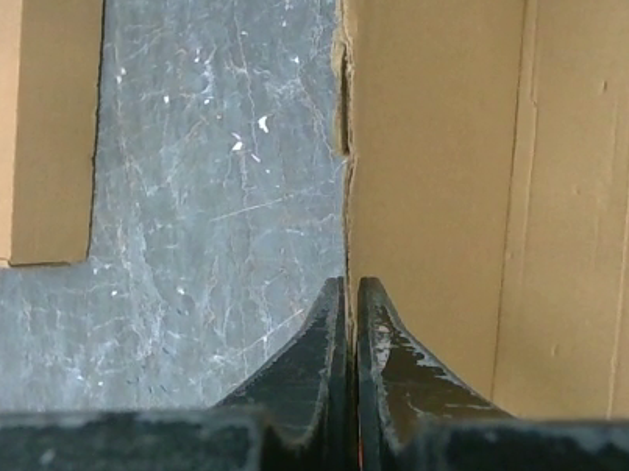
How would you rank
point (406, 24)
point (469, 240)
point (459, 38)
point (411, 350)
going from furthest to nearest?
1. point (469, 240)
2. point (459, 38)
3. point (406, 24)
4. point (411, 350)

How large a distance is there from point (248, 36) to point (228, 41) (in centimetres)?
1.7

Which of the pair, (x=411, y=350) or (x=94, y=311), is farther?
(x=94, y=311)

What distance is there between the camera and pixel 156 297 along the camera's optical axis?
17.74 inches

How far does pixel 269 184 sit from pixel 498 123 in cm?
16.4

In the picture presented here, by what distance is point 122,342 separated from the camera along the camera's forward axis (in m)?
0.471

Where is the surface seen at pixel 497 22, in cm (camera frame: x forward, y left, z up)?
(26.1, -8.1, 9.4)

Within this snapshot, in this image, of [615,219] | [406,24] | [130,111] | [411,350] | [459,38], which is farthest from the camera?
[130,111]

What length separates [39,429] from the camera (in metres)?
0.036

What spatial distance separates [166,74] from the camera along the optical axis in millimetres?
441

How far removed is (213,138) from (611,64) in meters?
0.253

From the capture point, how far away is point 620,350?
11.15 inches

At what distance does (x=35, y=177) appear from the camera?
0.447m

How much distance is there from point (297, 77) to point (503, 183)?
0.152m

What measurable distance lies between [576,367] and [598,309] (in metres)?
0.031

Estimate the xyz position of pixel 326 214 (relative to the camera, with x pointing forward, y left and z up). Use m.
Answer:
(0.371, -0.008, 0.013)

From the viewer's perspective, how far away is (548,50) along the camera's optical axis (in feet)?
0.974

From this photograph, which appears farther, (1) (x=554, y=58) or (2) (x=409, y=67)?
(1) (x=554, y=58)

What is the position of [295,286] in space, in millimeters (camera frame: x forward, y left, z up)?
(385, 11, -31)

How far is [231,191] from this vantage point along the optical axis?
1.348ft

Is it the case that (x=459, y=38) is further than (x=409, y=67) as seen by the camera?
Yes

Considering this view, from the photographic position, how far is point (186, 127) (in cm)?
43.2

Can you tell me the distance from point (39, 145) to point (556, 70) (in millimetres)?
353
